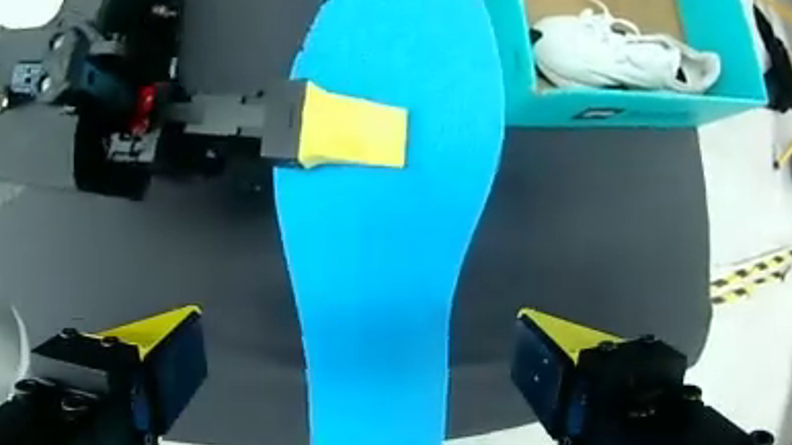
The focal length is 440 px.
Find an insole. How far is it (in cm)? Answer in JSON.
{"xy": [380, 234], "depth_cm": 15.9}
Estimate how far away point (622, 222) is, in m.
0.529
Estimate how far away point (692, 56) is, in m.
0.455
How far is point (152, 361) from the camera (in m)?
0.082
